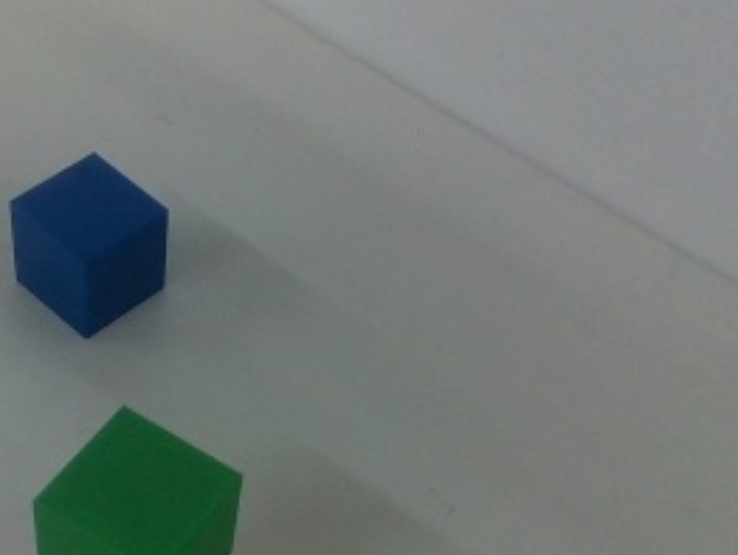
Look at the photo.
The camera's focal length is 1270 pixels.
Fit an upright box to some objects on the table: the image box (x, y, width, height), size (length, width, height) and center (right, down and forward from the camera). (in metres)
- blue cube: [11, 155, 158, 183]; [0.052, 0.052, 0.058]; [-0.126, -0.006, 0.569] m

